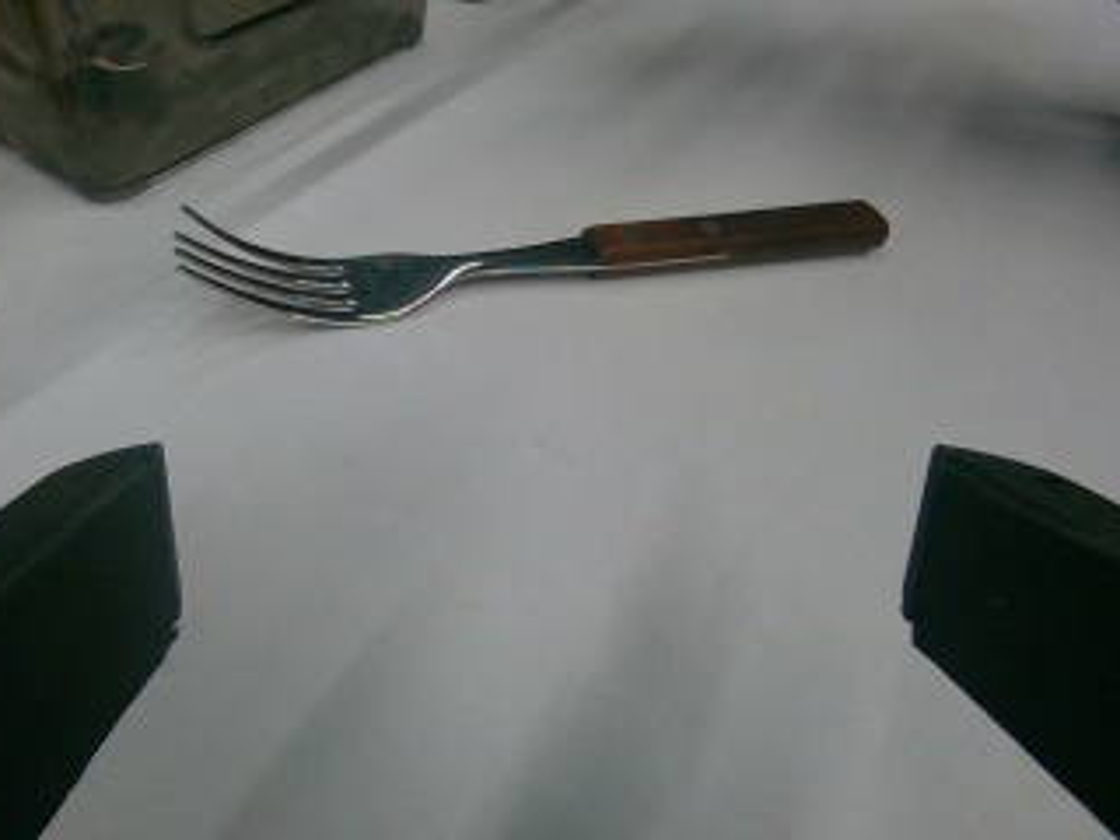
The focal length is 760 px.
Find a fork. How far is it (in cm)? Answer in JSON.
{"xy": [428, 278], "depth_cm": 19.4}
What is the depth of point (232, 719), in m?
0.123
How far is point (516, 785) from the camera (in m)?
0.122
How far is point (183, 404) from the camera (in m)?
0.162
